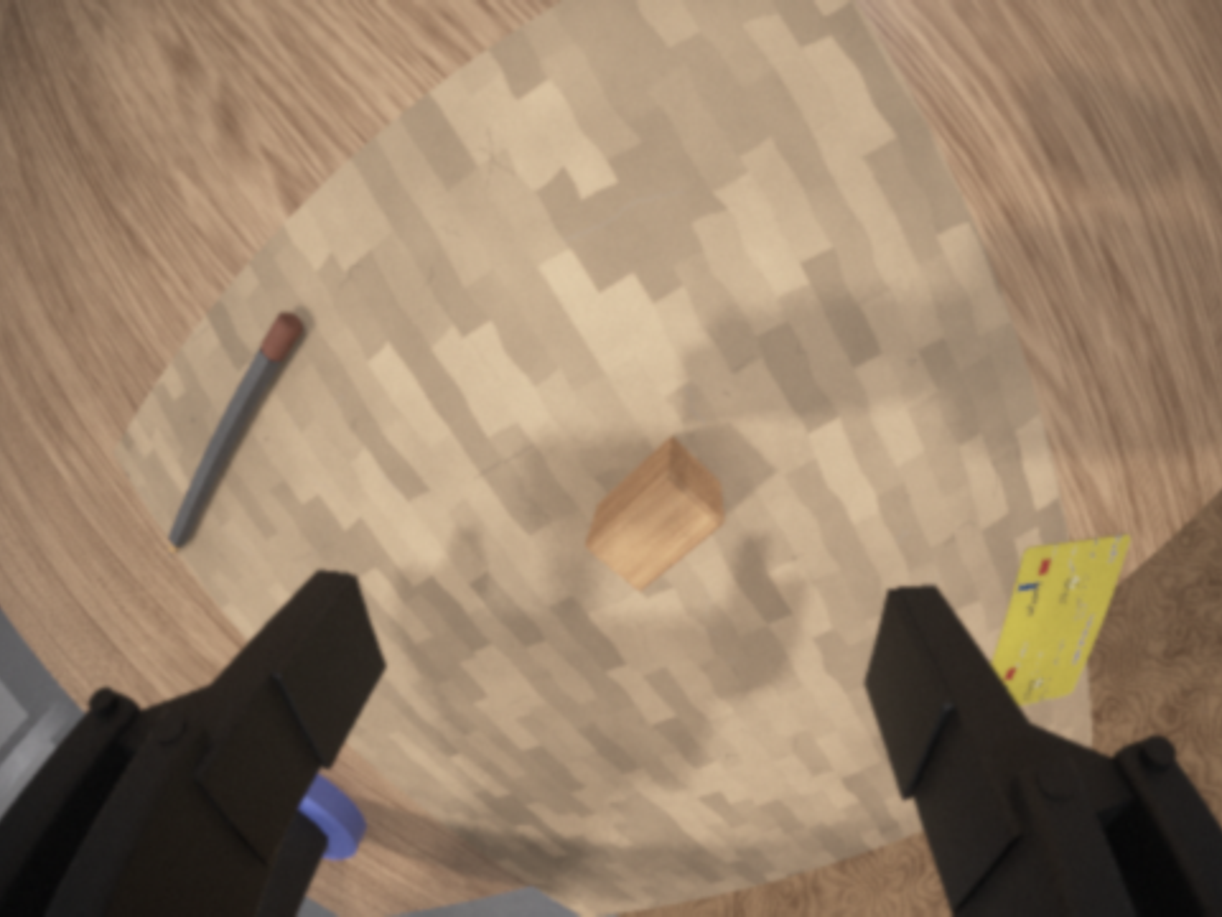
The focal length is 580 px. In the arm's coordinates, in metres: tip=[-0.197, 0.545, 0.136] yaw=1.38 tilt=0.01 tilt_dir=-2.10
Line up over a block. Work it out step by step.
Block: pixel (655, 515)
Spot straight below the gripper: (650, 430)
Error right in the image: about 0.003 m
Error up in the image: about -0.013 m
Image right, in the arm's axes = (cos(yaw), sin(yaw)) = (cos(1.38), sin(1.38)) = (0.190, 0.982)
Image up, in the arm's axes = (-sin(yaw), cos(yaw)) = (-0.982, 0.190)
Move = error right * image right + error up * image up = 0.003 * (0.190, 0.982) + (-0.013) * (-0.982, 0.190) = (0.013, 0.000) m
Target = tip + move = (-0.197, 0.545) + (0.013, 0.000) = (-0.184, 0.545) m
Length of the move = sqrt(0.013^2 + 0.000^2) = 0.013 m
Already lined up (within 0.02 m)? 0.013 < 0.02, so yes
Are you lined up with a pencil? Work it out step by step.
Pencil: pixel (235, 421)
Spot straight below the gripper: (650, 430)
Error right in the image: about -0.143 m
Error up in the image: about 0.007 m
Image right, in the arm's axes = (cos(yaw), sin(yaw)) = (cos(1.38), sin(1.38)) = (0.190, 0.982)
Image up, in the arm's axes = (-sin(yaw), cos(yaw)) = (-0.982, 0.190)
Move = error right * image right + error up * image up = -0.143 * (0.190, 0.982) + 0.007 * (-0.982, 0.190) = (-0.034, -0.139) m
Target = tip + move = (-0.197, 0.545) + (-0.034, -0.139) = (-0.231, 0.406) m
Length of the move = sqrt((-0.034)^2 + (-0.139)^2) = 0.143 m
Lined up (within 0.02 m)? 0.143 >= 0.02, so no
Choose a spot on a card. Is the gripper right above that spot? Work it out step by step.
Card: pixel (1057, 615)
Spot straight below the gripper: (650, 430)
Error right in the image: about 0.160 m
Error up in the image: about -0.074 m
Image right, in the arm's axes = (cos(yaw), sin(yaw)) = (cos(1.38), sin(1.38)) = (0.190, 0.982)
Image up, in the arm's axes = (-sin(yaw), cos(yaw)) = (-0.982, 0.190)
Move = error right * image right + error up * image up = 0.160 * (0.190, 0.982) + (-0.074) * (-0.982, 0.190) = (0.103, 0.143) m
Target = tip + move = (-0.197, 0.545) + (0.103, 0.143) = (-0.094, 0.688) m
Length of the move = sqrt(0.103^2 + 0.143^2) = 0.176 m
Lined up (within 0.02 m)? 0.176 >= 0.02, so no
